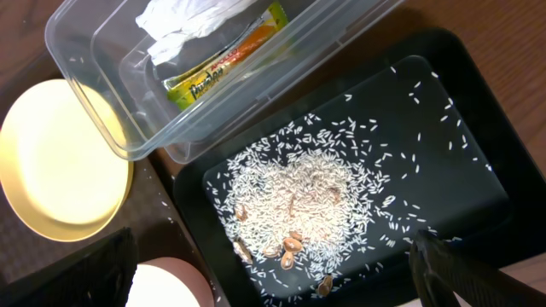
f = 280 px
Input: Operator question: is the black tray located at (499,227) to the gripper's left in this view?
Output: No
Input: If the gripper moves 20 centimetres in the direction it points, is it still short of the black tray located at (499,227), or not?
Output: No
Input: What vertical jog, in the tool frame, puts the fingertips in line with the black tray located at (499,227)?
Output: Down 8.3 centimetres
